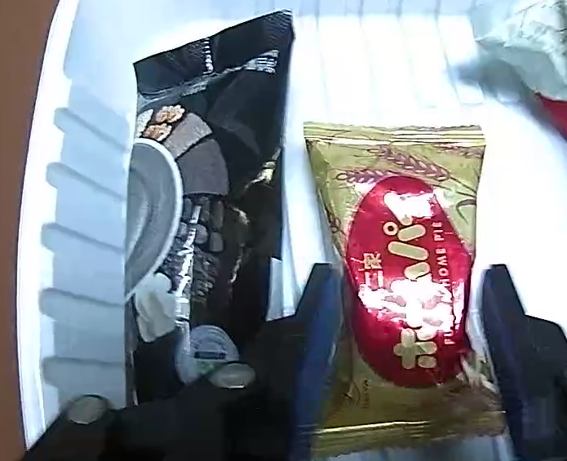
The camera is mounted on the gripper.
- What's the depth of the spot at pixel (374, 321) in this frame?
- ~4.8 inches.
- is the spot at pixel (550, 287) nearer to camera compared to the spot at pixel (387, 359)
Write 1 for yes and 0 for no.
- 0
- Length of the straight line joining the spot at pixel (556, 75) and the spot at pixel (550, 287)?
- ~2.8 inches.
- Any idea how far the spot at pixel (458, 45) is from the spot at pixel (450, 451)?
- ~5.7 inches.
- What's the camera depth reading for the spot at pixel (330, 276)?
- ~4.6 inches.
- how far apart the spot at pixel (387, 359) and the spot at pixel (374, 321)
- ~0.4 inches.
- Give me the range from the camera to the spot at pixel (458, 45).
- ~6.9 inches.
